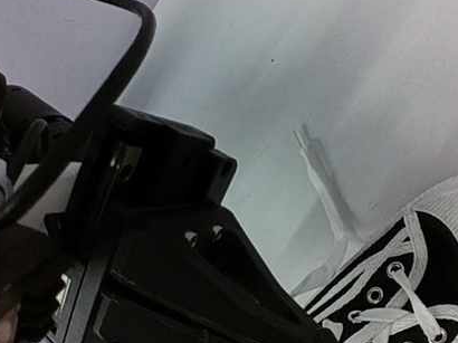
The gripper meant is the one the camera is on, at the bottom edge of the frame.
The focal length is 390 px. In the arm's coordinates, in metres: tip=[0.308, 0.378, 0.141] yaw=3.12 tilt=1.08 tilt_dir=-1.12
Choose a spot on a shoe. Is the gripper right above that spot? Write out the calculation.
Shoe: pixel (446, 285)
Where the gripper would land: (395, 326)
Offset right in the picture ≈ 0.024 m
Offset up in the picture ≈ 0.017 m
Picture right, in the arm's axes = (cos(yaw), sin(yaw)) = (cos(3.12), sin(3.12)) = (-1.000, 0.022)
Picture up, in the arm's axes = (-sin(yaw), cos(yaw)) = (-0.022, -1.000)
Move = offset right × picture right + offset up × picture up = 0.024 × (-1.000, 0.022) + 0.017 × (-0.022, -1.000) = (-0.024, -0.016) m
New position = tip + move = (0.308, 0.378) + (-0.024, -0.016) = (0.284, 0.362) m
Length of the move = √((-0.024)² + (-0.016)²) = 0.029 m
Lined up (within 0.02 m)? 0.029 ≥ 0.02, so no
